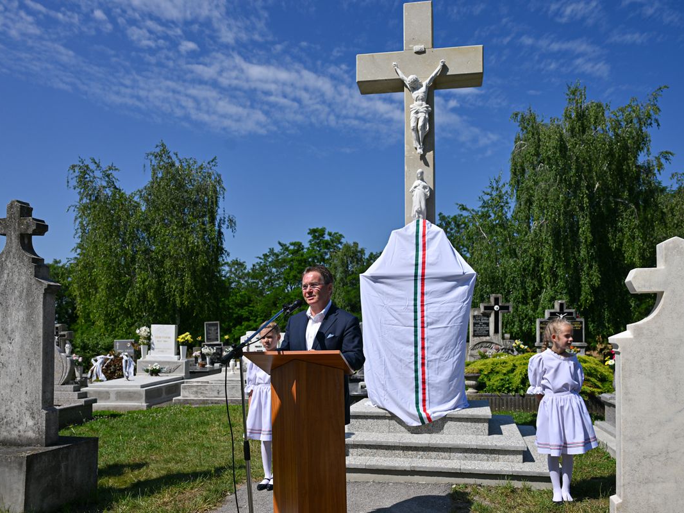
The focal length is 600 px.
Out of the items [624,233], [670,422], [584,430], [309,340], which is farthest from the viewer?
[624,233]

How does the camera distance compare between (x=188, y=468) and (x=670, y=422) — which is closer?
(x=670, y=422)

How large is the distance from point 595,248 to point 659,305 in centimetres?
1783

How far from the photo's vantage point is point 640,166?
70.2ft

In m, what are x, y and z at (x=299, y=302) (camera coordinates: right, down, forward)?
(-0.28, 0.30, 3.89)

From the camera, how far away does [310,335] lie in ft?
15.9

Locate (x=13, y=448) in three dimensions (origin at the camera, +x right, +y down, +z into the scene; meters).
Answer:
(-2.97, 1.74, 5.33)

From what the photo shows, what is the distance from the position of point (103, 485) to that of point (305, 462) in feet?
11.3

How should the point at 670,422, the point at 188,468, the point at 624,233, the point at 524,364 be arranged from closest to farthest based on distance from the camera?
the point at 670,422
the point at 188,468
the point at 524,364
the point at 624,233

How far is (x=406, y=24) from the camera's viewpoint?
839cm

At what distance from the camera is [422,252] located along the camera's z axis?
23.5 ft

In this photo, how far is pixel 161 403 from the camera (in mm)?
14736

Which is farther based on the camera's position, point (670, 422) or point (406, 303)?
point (406, 303)

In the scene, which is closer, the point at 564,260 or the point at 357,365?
the point at 357,365

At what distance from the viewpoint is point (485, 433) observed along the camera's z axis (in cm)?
657

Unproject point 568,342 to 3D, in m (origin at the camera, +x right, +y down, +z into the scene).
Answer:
(2.23, 0.85, 5.90)

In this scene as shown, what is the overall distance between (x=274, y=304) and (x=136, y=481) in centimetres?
3812

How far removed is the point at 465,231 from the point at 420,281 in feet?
76.9

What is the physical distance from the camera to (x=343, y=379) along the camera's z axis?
4212 millimetres

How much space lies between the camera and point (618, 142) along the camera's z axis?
20.7 m

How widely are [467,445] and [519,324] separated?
16627mm

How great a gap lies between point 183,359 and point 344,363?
644 inches

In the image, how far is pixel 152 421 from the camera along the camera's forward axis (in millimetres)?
10936
